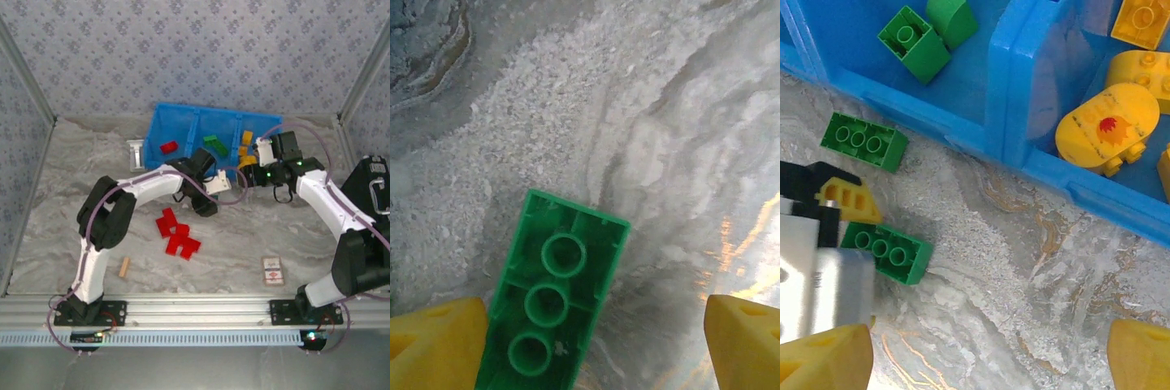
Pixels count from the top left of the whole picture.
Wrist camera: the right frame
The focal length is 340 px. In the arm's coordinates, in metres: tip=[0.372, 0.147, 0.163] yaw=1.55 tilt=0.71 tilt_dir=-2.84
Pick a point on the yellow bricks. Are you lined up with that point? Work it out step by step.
Yellow bricks: pixel (1159, 74)
Where the gripper would land if it went straight down: (1046, 307)
Error right in the picture: about 0.081 m
Error up in the picture: about 0.141 m
Picture right, in the arm's axes = (cos(yaw), sin(yaw)) = (cos(1.55), sin(1.55)) = (0.021, 1.000)
Picture up, in the arm's axes = (-sin(yaw), cos(yaw)) = (-1.000, 0.021)
Move = error right * picture right + error up * picture up = 0.081 * (0.021, 1.000) + 0.141 * (-1.000, 0.021) = (-0.139, 0.084) m
Target = tip + move = (0.372, 0.147) + (-0.139, 0.084) = (0.233, 0.231) m
Length of the move = sqrt((-0.139)^2 + 0.084^2) = 0.162 m
Lined up (within 0.02 m)? 0.162 >= 0.02, so no
